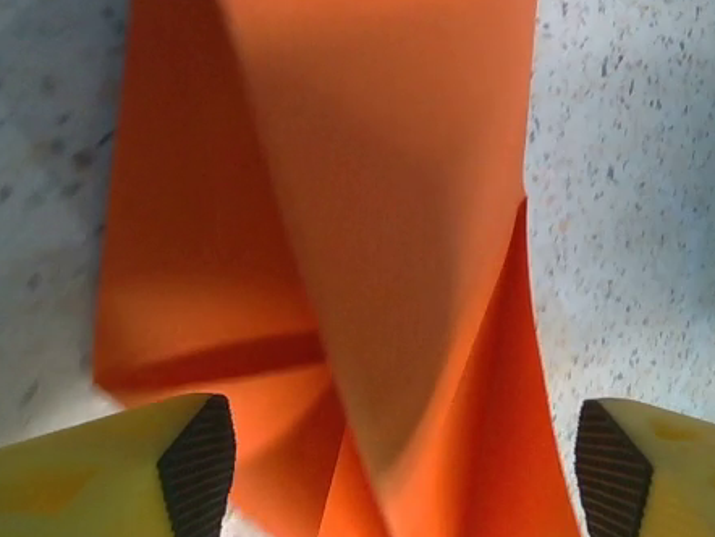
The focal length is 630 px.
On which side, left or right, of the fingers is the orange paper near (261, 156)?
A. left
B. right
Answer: A. left
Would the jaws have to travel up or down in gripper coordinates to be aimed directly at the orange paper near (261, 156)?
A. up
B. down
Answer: A. up
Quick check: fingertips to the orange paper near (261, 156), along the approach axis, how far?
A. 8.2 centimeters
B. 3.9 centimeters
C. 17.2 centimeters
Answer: B. 3.9 centimeters
